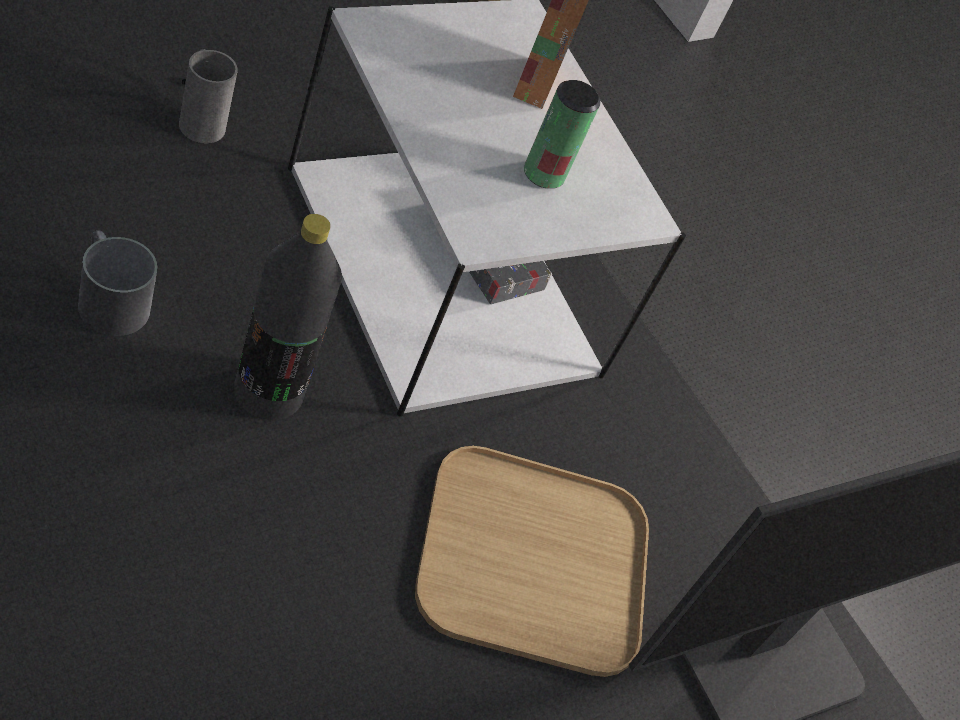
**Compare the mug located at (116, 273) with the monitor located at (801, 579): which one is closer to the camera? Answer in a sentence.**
The nearer one is the monitor.

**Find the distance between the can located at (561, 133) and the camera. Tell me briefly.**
1.64 meters from the camera.

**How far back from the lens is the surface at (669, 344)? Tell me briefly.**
Looks like 3.13 meters.

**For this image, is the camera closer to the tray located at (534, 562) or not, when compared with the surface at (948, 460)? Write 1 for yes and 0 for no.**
0

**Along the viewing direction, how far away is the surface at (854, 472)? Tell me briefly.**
3.06 meters or so.

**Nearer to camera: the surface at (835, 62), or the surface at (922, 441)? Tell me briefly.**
the surface at (922, 441)

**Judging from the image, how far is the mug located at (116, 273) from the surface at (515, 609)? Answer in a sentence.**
I'd say 0.66 meters.

